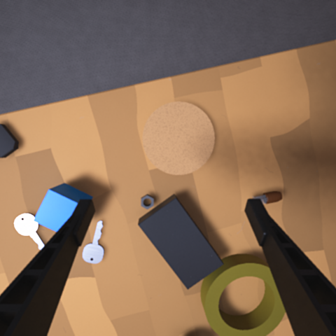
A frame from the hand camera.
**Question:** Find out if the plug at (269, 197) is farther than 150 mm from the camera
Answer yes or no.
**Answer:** Yes

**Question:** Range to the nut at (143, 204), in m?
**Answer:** It's 0.262 m away.

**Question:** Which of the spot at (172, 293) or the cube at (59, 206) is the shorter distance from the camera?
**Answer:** The cube at (59, 206).

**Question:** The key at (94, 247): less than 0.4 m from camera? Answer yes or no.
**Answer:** Yes

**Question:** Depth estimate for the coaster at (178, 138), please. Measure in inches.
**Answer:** It's about 10.3 in away.

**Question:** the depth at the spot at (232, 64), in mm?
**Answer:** Around 260 mm.

